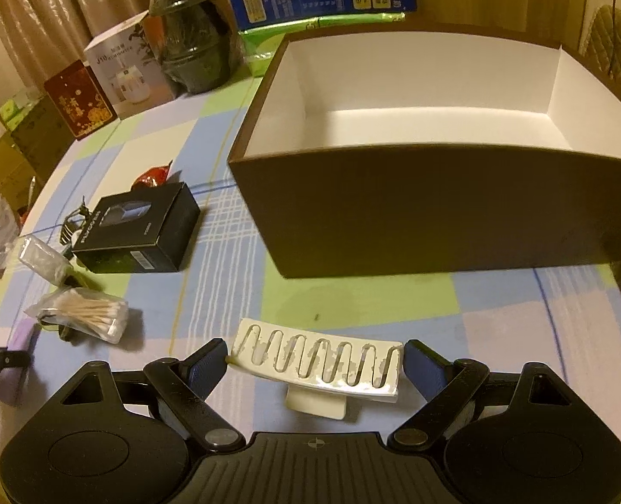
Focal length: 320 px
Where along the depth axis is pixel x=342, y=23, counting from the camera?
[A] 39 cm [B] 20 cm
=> A
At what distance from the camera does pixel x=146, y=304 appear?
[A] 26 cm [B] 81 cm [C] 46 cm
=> A
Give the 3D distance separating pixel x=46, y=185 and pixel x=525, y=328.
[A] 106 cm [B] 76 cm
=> B
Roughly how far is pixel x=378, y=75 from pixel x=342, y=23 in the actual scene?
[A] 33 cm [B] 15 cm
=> B
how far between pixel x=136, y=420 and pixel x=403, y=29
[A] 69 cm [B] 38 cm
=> B
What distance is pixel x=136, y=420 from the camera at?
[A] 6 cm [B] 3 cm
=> A
